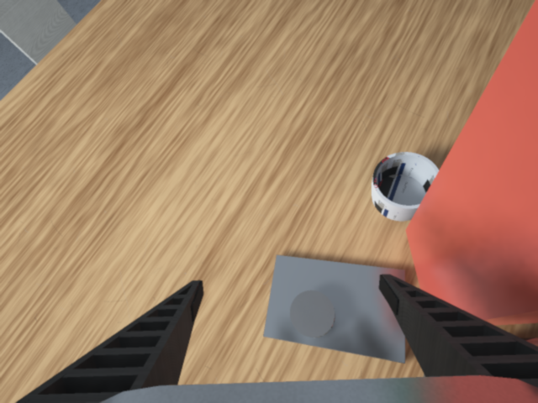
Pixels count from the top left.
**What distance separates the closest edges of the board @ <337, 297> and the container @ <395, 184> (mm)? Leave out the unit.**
47

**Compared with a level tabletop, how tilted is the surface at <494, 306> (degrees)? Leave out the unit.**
90

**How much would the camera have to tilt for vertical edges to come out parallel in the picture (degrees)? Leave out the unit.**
63

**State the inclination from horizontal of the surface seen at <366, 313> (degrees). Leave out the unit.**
0

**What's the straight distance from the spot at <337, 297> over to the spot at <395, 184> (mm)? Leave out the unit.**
128

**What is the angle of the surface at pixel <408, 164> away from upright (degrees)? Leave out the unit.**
3

